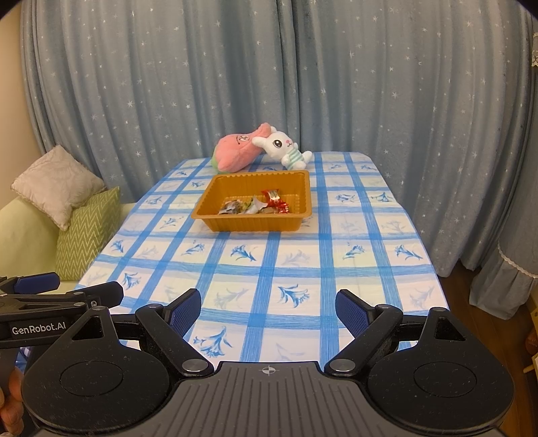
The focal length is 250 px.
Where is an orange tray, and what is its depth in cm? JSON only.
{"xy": [223, 188], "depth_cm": 70.8}
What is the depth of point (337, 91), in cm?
86.3
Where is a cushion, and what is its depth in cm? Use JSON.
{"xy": [56, 184], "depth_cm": 90.4}
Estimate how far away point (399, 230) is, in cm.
53.2
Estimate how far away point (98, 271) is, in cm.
51.0
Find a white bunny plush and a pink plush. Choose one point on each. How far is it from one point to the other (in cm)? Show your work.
White bunny plush: pixel (279, 146), depth: about 75.2 cm
Pink plush: pixel (234, 152), depth: about 79.0 cm
Gap across the image: about 14.5 cm
Depth gap = 79.0 - 75.2 = 3.8 cm
Distance = sqrt(gap across the image^2 + depth gap^2) = sqrt(14.5^2 + 3.8^2) = 15.0 cm
